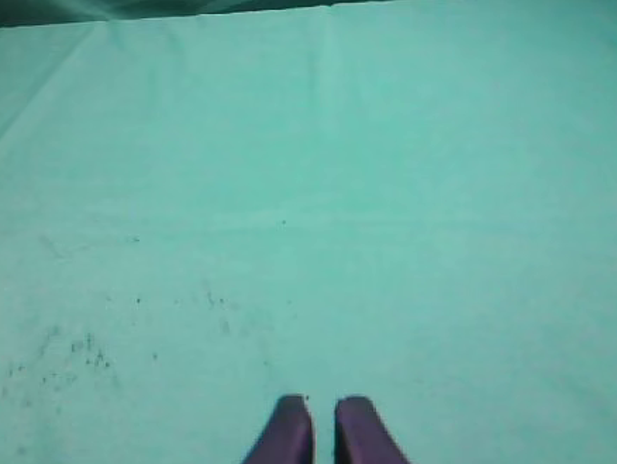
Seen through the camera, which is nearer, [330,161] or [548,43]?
[330,161]

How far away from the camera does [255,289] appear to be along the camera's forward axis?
35.2 centimetres

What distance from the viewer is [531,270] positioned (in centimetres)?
34.2

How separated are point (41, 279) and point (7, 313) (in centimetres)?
2.7

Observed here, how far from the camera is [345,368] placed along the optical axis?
30.4 centimetres

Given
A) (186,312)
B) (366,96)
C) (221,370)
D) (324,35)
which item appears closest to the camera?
(221,370)

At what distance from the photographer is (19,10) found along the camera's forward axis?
2.455ft

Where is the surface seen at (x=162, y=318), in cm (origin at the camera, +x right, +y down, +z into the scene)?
(-7.2, 4.3, 34.3)

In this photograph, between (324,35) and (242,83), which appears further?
(324,35)

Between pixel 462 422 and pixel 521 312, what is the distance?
0.070m

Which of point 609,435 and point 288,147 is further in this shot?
point 288,147

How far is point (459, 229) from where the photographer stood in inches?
14.71

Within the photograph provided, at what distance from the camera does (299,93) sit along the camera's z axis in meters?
0.527

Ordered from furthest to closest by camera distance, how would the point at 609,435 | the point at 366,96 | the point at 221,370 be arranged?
the point at 366,96 > the point at 221,370 > the point at 609,435

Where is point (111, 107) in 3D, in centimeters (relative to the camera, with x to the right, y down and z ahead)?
(-15.2, -9.6, 54.3)

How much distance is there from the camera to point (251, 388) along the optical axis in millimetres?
301

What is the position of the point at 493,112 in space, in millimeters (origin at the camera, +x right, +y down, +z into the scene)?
(126, -82, 471)

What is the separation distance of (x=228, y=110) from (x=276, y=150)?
74 mm

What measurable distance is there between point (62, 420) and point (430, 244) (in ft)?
0.648

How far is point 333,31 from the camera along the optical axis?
2.014ft

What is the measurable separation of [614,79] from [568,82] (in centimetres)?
3.2

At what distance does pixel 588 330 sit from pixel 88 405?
0.730 ft

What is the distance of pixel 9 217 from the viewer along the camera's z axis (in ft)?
1.414
